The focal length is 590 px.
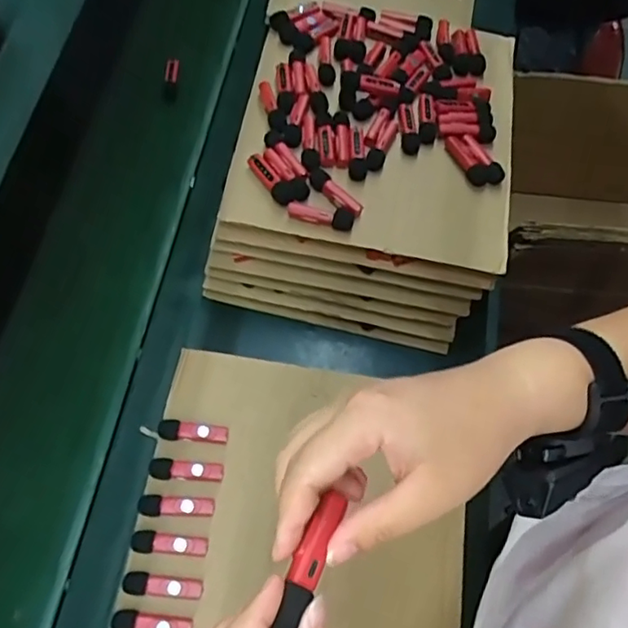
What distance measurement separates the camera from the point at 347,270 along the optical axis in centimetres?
62.9

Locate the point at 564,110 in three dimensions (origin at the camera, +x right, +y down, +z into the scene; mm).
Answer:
(445, -359, 1038)

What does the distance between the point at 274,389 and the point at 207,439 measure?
8.3 centimetres

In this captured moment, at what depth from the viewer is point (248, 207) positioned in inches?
23.59

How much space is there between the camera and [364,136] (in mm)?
642

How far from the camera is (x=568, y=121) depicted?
106.3 cm

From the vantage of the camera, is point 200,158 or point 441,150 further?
point 200,158

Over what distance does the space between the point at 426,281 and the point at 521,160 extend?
0.684 m

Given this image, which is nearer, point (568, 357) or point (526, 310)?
point (568, 357)

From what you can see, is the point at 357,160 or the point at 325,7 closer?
the point at 357,160

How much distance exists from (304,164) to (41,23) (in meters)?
0.546

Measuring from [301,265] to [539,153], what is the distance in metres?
0.731

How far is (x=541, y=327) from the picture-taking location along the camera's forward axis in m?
1.127

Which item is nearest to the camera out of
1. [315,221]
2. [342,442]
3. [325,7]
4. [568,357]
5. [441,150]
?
[342,442]

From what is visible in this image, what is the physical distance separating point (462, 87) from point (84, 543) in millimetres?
648

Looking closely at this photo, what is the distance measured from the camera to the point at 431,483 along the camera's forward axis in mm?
253

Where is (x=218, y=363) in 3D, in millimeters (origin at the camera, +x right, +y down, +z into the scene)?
(-96, 51, 595)

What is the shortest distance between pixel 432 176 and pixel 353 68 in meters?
0.162

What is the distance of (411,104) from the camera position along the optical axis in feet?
2.186

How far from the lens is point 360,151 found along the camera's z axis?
0.630m

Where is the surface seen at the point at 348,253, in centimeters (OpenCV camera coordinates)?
(3.6, -6.2, 60.9)

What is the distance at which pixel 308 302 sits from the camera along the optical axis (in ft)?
2.216

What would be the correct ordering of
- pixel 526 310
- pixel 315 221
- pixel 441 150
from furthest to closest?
pixel 526 310 > pixel 441 150 > pixel 315 221
